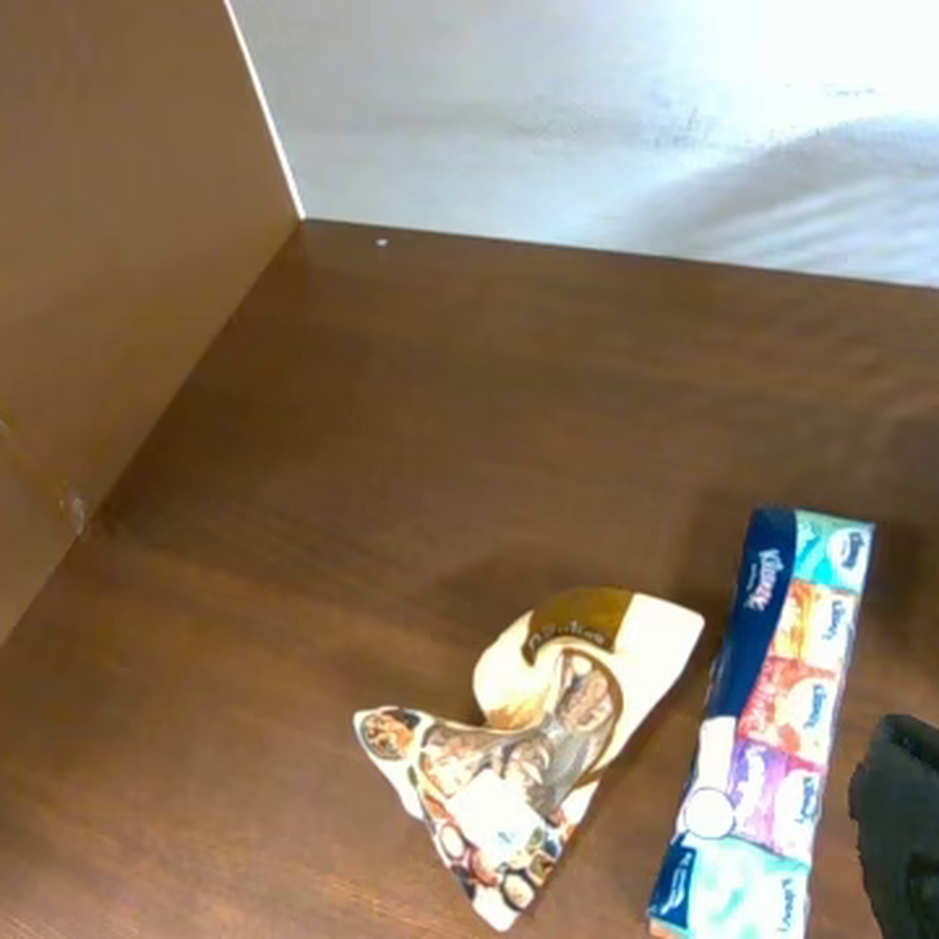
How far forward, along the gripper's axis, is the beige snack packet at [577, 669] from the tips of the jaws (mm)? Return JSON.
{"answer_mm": 343}
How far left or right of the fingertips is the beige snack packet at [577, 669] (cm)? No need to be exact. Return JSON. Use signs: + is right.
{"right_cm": 9}
